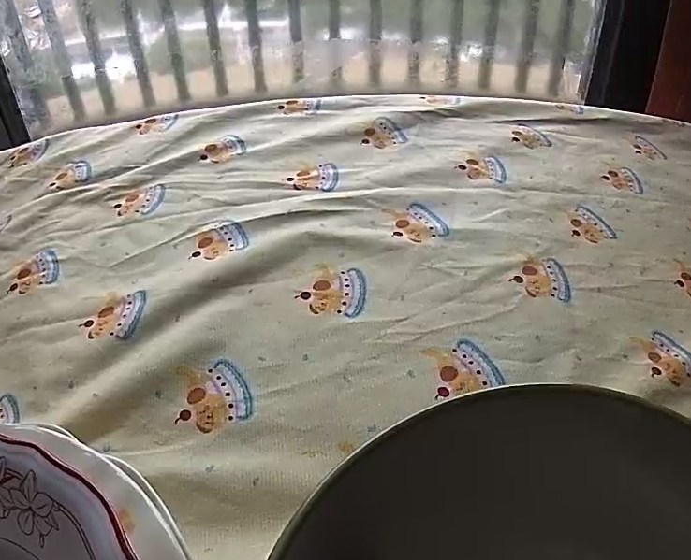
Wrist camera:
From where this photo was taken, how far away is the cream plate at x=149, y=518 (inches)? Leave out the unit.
6.6

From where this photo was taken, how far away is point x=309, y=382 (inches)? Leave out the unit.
10.2

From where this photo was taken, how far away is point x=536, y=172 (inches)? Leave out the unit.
15.9

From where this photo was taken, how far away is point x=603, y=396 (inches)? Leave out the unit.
4.6

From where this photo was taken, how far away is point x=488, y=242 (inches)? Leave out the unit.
13.2

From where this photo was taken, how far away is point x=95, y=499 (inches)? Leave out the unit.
6.2

